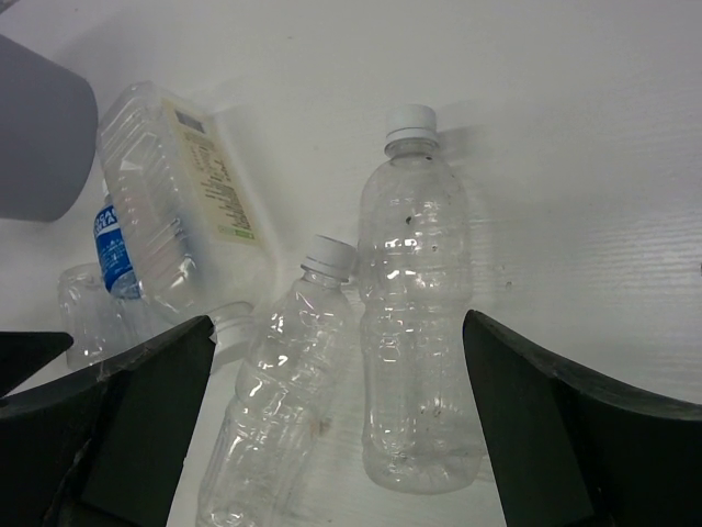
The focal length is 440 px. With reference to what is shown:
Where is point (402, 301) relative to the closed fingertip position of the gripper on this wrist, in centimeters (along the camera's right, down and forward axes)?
(3.5, 0.2, 11.6)

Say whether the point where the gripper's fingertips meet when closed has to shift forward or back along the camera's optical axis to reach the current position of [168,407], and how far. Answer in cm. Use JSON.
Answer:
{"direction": "back", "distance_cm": 3.7}

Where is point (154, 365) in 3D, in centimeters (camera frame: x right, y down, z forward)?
(-4.8, 2.4, 10.4)

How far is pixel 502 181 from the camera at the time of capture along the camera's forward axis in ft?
0.855

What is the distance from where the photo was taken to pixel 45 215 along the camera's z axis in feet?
1.698

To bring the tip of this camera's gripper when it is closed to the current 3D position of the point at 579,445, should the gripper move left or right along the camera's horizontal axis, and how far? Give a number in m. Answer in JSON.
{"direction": "right", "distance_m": 0.044}

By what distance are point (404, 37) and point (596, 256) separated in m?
0.199

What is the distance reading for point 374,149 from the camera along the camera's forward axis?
309mm

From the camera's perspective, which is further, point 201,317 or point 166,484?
point 201,317

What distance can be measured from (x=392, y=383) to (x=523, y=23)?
0.767 ft

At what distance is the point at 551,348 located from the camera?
0.237m

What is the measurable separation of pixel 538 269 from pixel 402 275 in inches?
3.07

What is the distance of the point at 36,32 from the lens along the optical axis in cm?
62.2

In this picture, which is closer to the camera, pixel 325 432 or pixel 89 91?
pixel 325 432

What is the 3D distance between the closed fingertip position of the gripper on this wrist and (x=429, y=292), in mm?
130

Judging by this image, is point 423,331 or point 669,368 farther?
point 423,331

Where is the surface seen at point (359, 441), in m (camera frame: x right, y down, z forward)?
(0.004, 0.118, 0.291)

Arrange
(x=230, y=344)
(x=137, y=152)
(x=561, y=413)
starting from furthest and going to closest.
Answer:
1. (x=137, y=152)
2. (x=230, y=344)
3. (x=561, y=413)

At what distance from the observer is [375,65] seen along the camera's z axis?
1.041 feet

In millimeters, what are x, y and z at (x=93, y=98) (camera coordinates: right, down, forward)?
(-308, -200, 510)

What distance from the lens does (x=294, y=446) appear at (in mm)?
306

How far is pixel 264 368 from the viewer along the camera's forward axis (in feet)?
0.904

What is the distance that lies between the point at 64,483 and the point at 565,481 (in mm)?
88

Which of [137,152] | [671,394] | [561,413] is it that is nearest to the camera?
[561,413]

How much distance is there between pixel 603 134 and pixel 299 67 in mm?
235

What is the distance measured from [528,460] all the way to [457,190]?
19.9 centimetres

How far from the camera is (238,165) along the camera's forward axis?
0.376 m
